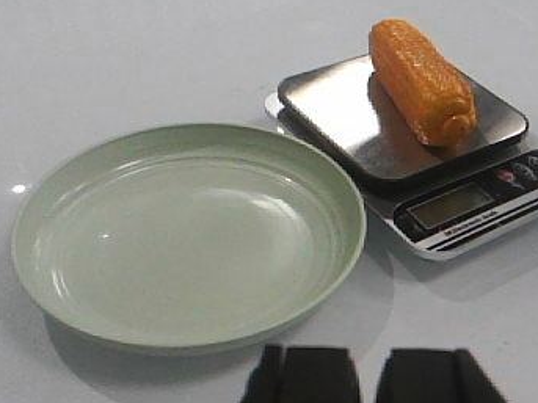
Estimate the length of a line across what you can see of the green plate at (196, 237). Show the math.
True span ≈ 19.0 cm
Opposite edges: (13, 239), (363, 239)
Apparent span = 363 - 13 = 350 px
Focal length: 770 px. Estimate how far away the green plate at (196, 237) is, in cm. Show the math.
Depth = focal length × true span / apparent span = 770 × 19.0 / 350 = 41.8 cm
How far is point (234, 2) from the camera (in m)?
0.737
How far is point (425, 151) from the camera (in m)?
0.493
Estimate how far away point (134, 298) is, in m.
0.421
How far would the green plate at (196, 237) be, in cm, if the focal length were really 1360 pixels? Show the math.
Depth = focal length × true span / apparent span = 1360 × 19.0 / 350 = 73.8 cm
